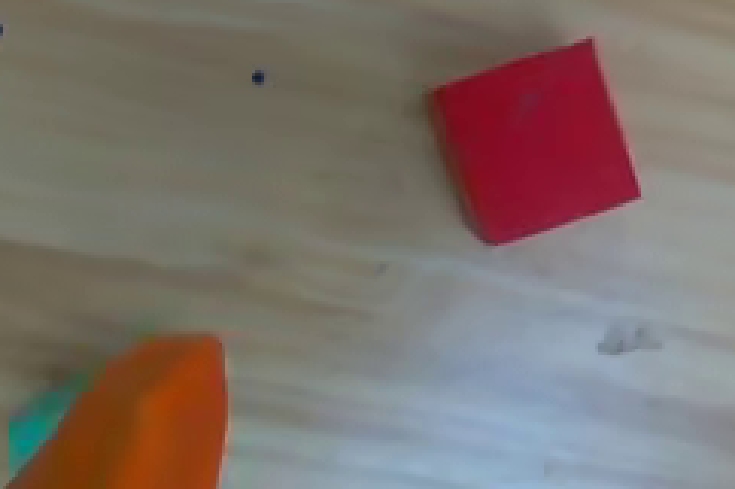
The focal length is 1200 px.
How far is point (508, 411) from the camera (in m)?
0.334
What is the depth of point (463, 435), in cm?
33.3
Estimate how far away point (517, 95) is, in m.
0.280
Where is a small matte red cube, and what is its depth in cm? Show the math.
Pixel: (533, 141)
Edge pixels: (454, 170), (616, 117)
Size in the image = √((616 - 454)² + (170 - 117)²) = 170 px
Physical size ≈ 4.0 cm
Depth = focal length · physical size / size in the image = 1200 · 4.0 / 170 = 28.2 cm
